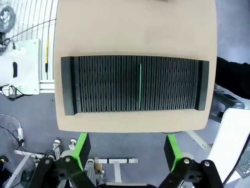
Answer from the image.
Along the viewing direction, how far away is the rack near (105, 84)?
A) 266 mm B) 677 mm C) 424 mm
C)
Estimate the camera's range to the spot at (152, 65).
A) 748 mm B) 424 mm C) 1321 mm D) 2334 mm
B)
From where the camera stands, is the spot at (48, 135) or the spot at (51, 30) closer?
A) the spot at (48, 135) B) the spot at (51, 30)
B)
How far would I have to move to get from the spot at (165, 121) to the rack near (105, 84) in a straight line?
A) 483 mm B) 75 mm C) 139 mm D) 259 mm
D)
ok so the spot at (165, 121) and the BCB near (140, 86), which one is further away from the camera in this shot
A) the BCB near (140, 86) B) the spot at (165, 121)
B)
